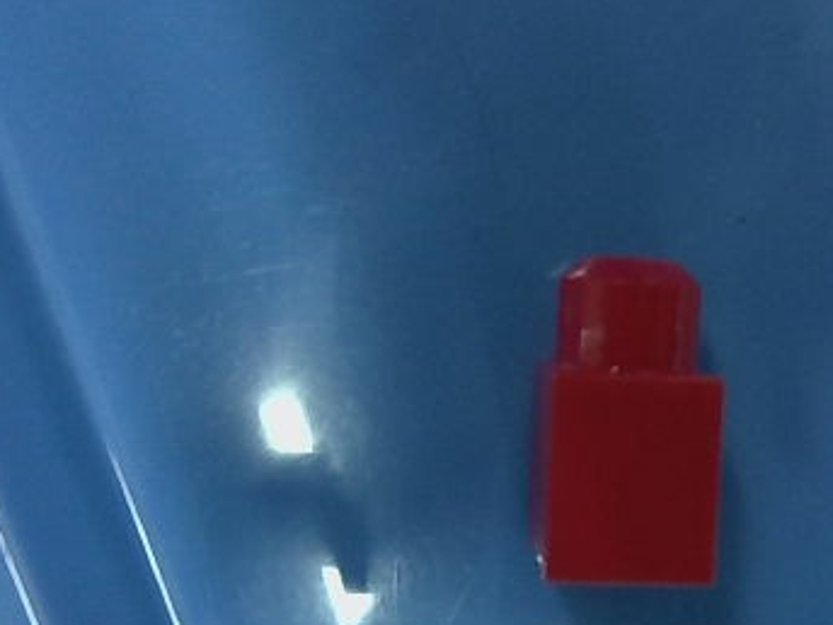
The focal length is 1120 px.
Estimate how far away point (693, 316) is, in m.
0.205
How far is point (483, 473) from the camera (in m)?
0.226
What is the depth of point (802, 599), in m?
0.240
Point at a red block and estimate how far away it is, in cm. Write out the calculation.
Position in the image: (630, 413)
Edge pixels: (626, 581), (636, 259)
Size in the image = sqrt((636 - 626)^2 + (581 - 259)^2) = 322 px
Real size ≈ 5.8 cm
Depth = focal length * real size / size in the image = 1120 * 5.8 / 322 = 20.2 cm
